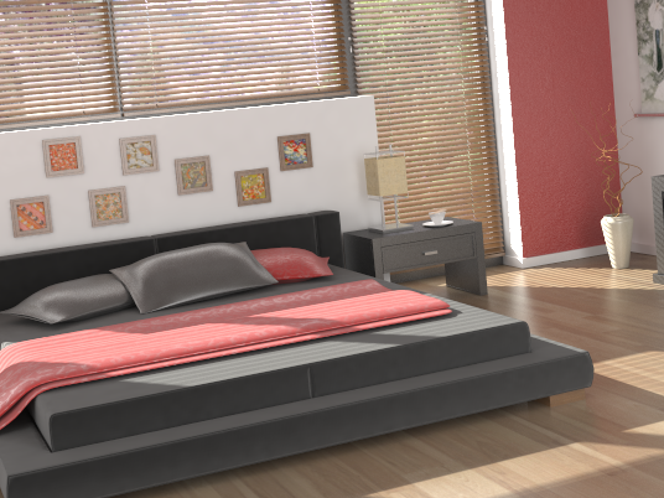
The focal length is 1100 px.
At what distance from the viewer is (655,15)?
6740mm

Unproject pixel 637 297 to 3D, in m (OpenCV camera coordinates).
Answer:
(1.63, 0.26, 5.95)

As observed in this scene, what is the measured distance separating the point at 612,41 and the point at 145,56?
3.09 m

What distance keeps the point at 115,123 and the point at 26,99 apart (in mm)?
528

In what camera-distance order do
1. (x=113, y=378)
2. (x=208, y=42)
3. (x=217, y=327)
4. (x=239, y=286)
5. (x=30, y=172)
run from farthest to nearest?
(x=208, y=42), (x=30, y=172), (x=239, y=286), (x=217, y=327), (x=113, y=378)

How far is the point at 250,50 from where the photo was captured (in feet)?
21.0

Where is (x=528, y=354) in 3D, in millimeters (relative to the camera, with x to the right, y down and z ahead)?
(754, 404, 4274)

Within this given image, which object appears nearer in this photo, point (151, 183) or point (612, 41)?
point (151, 183)

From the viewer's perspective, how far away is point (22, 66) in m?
5.93

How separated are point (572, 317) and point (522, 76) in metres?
1.97

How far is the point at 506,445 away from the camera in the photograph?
152 inches

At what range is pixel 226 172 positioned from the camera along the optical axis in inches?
242

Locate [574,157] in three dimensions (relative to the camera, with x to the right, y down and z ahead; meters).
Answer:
(1.58, -0.60, 7.19)

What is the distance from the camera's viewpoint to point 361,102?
644 cm

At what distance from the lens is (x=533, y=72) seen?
700cm

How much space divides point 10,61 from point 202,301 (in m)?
1.80

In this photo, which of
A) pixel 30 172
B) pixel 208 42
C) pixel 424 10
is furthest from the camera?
pixel 424 10

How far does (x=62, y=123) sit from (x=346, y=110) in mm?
1626

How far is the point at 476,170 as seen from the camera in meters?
7.18

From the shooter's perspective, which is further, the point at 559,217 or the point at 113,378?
the point at 559,217

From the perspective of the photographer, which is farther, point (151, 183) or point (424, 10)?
point (424, 10)

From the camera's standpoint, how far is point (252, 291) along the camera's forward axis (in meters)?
5.45

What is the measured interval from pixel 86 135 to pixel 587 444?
324 centimetres
